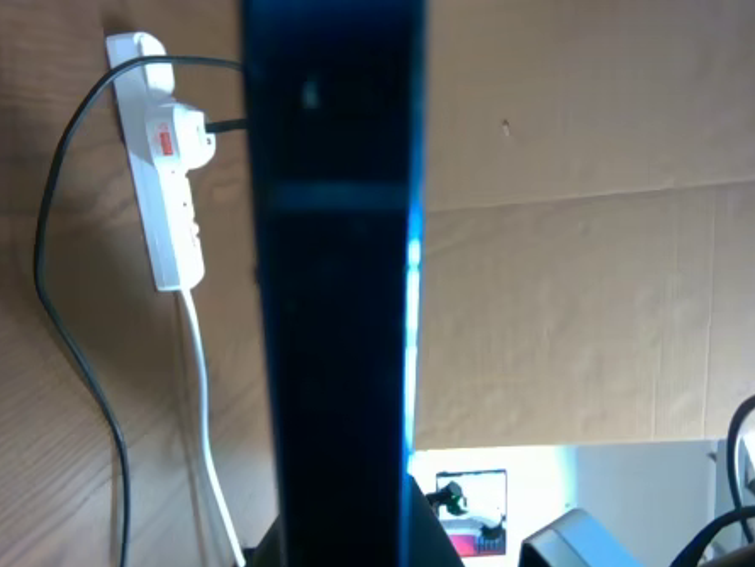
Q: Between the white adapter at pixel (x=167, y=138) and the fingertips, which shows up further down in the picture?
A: The fingertips.
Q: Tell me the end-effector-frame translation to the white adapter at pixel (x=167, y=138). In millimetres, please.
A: Left 152 mm / up 2 mm / forward 364 mm.
